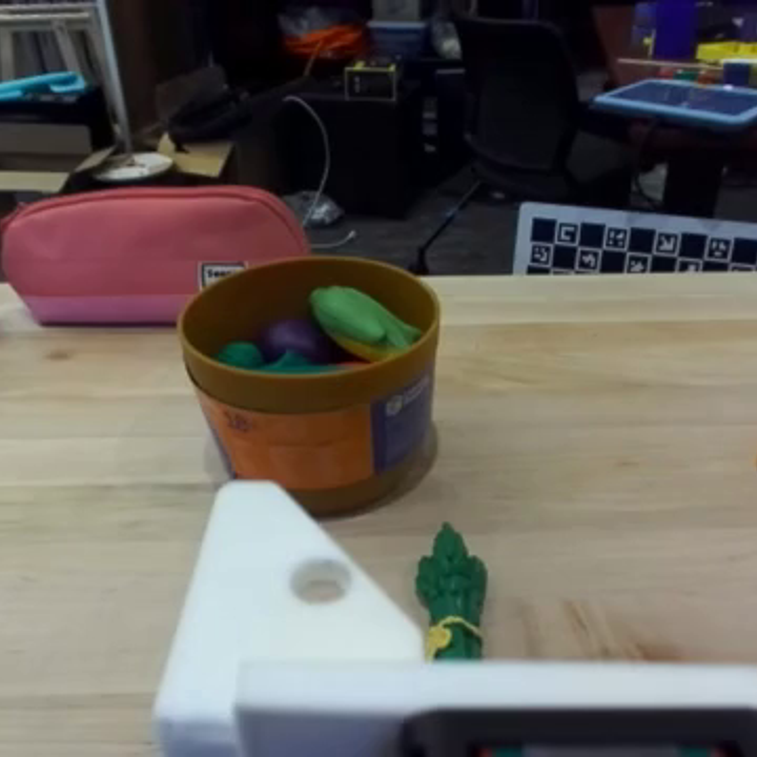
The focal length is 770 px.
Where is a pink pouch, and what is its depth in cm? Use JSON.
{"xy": [152, 255], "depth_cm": 58.2}
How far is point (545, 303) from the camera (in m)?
0.64
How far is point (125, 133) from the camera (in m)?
3.33
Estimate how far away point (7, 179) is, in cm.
298.5
